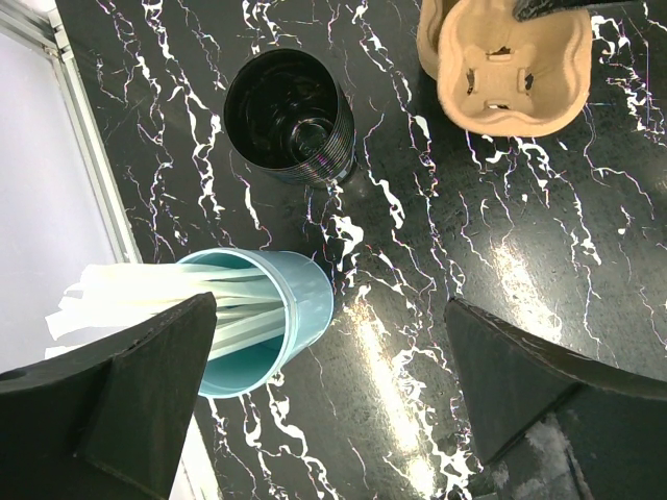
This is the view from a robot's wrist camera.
Input: Could the fingertips reach the teal cup near x=240, y=372 only by traveling more than 50 cm in a straight line? Format: JSON
Output: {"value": false}
Input: Does the black cup near x=288, y=114 have to be pushed rightward to align with the gripper, assuming the gripper remains in place? Format: JSON
Output: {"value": true}
